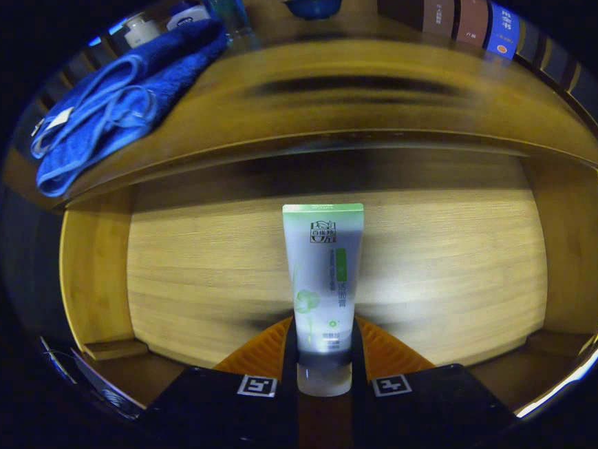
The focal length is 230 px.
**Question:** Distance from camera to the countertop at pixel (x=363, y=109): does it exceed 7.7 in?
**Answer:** nope

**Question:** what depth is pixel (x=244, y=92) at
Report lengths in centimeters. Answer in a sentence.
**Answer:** The camera is separated from pixel (x=244, y=92) by 9.7 cm.

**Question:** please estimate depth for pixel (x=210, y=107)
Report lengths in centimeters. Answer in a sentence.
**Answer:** From the lens, pixel (x=210, y=107) is about 9.9 cm away.

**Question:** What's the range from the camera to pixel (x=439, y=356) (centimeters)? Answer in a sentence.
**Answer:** Seen from the camera, pixel (x=439, y=356) lies at a depth of 12.3 cm.

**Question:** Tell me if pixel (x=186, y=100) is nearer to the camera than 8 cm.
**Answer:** nope

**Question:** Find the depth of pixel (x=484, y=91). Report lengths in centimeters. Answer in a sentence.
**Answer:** Looking through the camera, pixel (x=484, y=91) is about 7.2 cm away.

